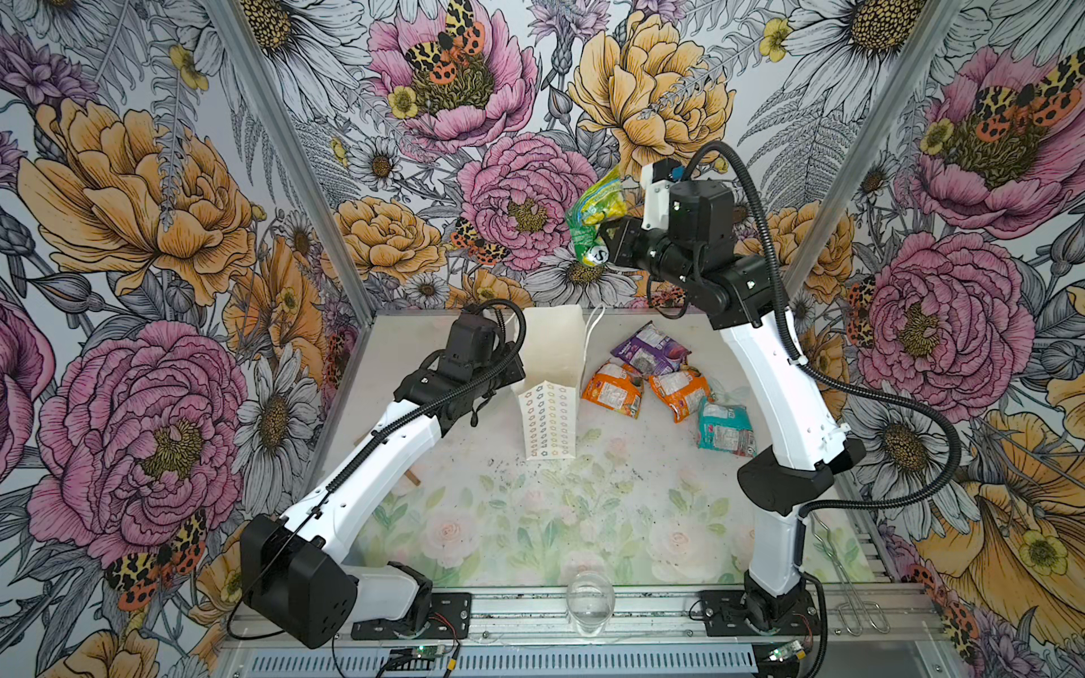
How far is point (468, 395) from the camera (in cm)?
56.7
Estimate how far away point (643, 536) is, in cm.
84.3
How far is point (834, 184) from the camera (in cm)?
97.3
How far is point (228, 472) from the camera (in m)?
0.74
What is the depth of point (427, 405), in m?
0.53
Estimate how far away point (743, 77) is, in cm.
82.2
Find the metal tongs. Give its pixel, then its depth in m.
(849, 614), 0.764 m
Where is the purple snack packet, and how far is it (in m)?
(651, 351), 1.054 m
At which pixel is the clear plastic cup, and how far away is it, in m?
(591, 597), 0.786 m
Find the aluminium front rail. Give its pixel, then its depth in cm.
(845, 611), 77.2 cm
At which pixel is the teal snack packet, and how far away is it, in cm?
(718, 428), 95.0 cm
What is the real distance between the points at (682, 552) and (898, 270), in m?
0.69
